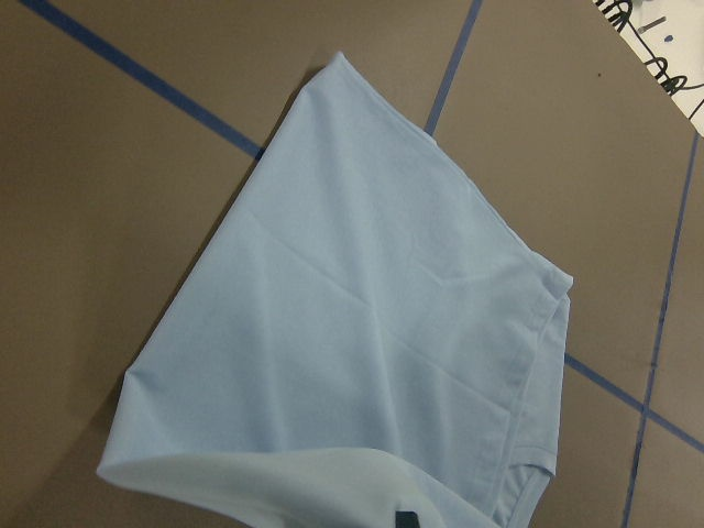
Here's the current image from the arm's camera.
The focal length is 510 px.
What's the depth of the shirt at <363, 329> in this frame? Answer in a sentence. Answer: From the lens, the shirt at <363, 329> is about 362 millimeters away.
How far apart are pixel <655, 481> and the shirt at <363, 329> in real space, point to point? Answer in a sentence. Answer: A straight line from pixel <655, 481> to the shirt at <363, 329> would be 368 millimeters long.
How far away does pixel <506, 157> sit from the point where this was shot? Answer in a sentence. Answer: The camera depth at pixel <506, 157> is 488 millimeters.
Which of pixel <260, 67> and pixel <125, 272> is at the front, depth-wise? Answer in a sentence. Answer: In this photo, of pixel <260, 67> and pixel <125, 272>, the one closer to the camera is pixel <125, 272>.
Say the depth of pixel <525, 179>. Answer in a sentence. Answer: From the lens, pixel <525, 179> is about 496 millimeters away.
